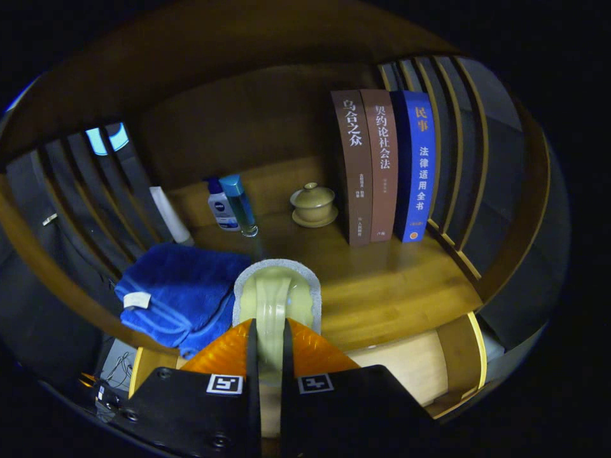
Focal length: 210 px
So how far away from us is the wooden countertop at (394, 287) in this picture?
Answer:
25.5 cm.
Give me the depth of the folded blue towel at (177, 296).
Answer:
21.0 cm.
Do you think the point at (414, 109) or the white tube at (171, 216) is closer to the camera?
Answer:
The point at (414, 109).
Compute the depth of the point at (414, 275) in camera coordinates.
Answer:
26.5 cm.
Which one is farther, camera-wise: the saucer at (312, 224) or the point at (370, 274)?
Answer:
The saucer at (312, 224).
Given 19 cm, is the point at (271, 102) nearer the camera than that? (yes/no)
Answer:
No.
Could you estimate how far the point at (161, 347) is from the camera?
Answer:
19.0 cm.
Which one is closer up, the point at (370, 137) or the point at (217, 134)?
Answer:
The point at (370, 137).
